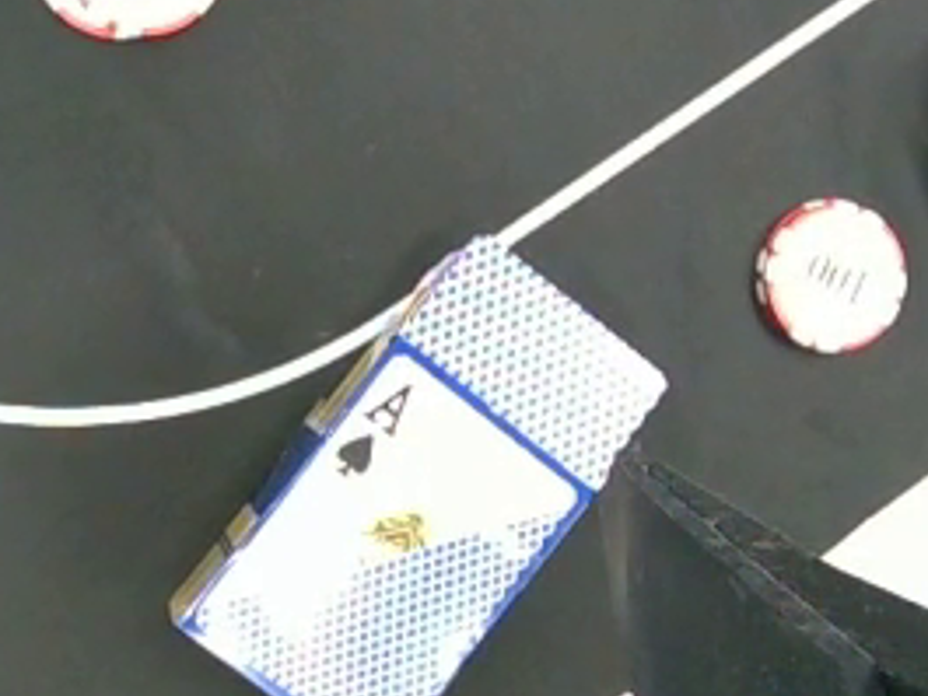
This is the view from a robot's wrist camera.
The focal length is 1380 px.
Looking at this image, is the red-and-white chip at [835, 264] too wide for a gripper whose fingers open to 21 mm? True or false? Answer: True.
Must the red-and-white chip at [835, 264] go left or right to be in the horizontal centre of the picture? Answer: Left.
